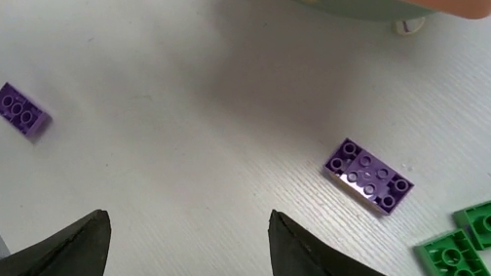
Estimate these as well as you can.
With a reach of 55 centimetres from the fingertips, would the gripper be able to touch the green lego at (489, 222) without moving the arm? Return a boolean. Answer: True
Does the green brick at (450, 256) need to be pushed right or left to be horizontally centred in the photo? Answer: Left.
